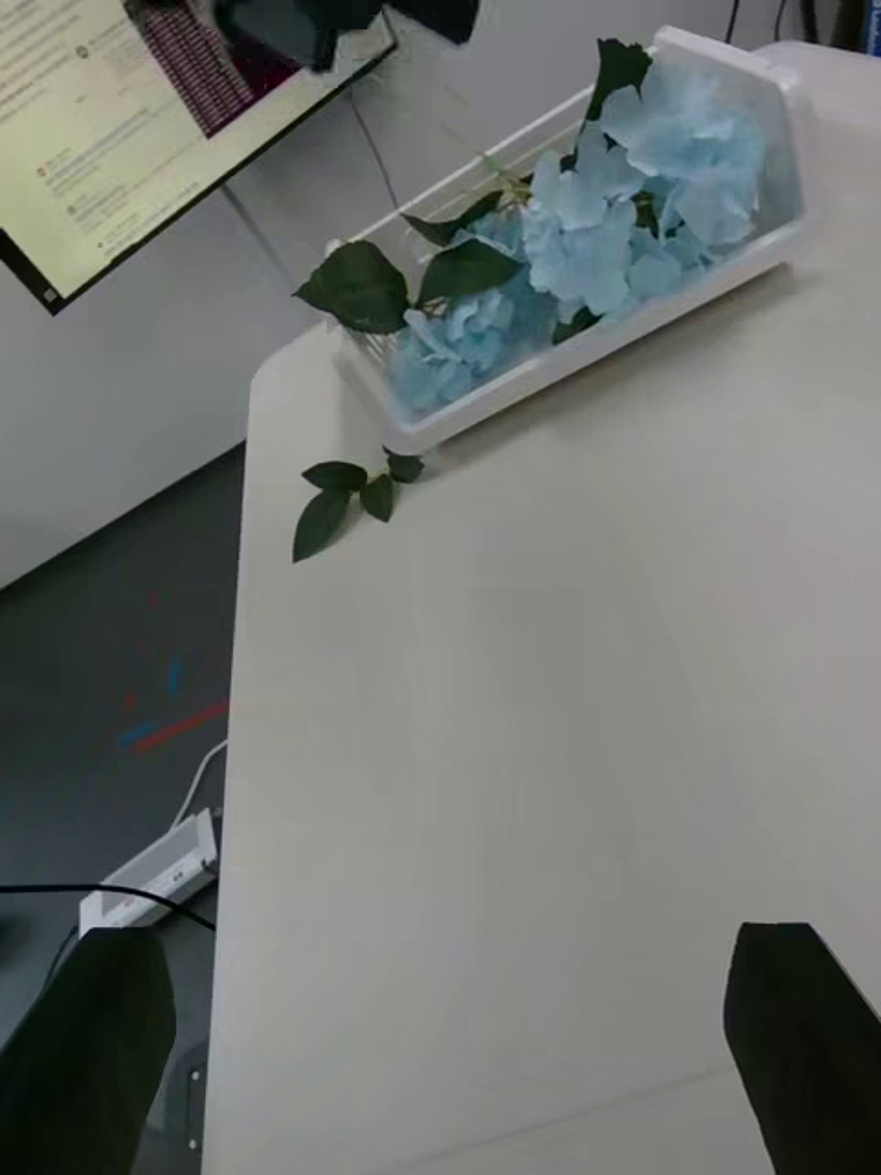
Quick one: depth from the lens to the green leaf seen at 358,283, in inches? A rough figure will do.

around 24 in

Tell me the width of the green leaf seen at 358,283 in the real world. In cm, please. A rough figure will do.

around 8 cm

